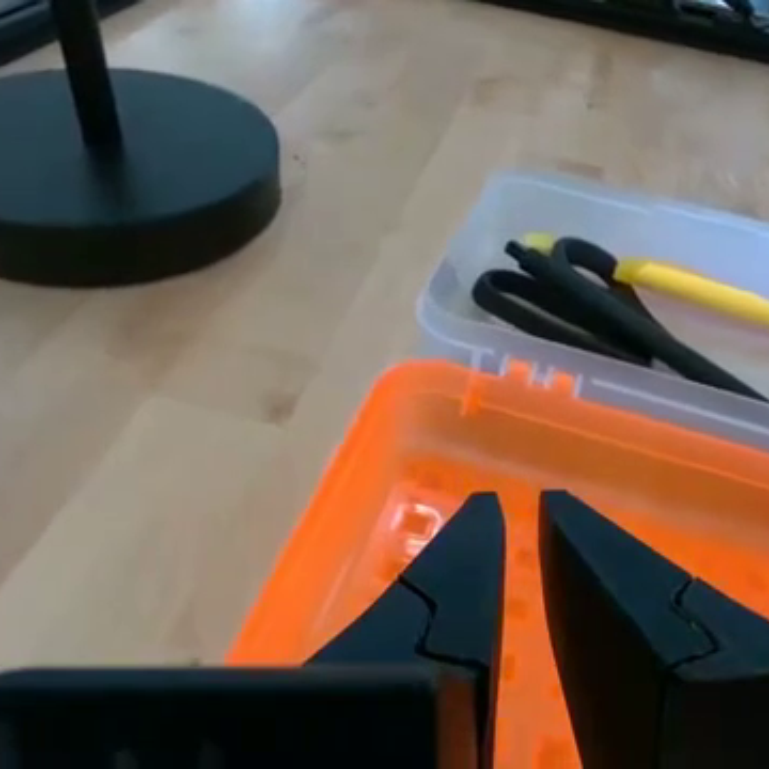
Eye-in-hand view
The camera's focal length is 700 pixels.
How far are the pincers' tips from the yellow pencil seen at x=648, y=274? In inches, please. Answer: 8.4 inches
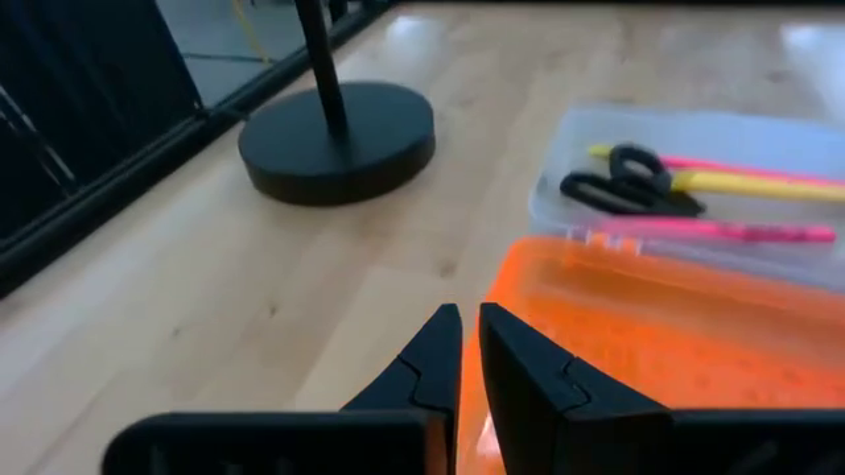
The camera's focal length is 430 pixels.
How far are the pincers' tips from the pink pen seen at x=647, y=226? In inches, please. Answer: 6.7 inches
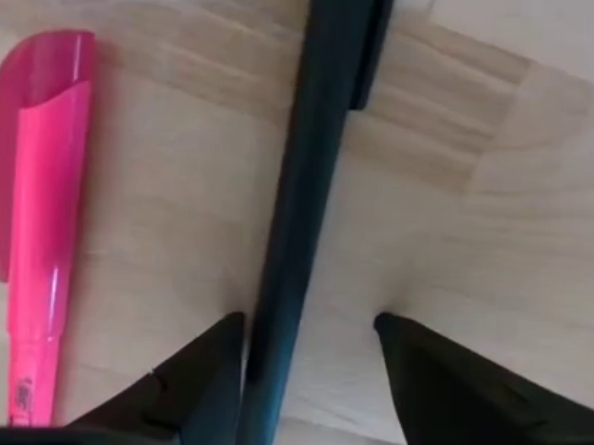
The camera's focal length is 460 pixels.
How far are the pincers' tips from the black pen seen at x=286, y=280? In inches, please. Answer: 0.7 inches
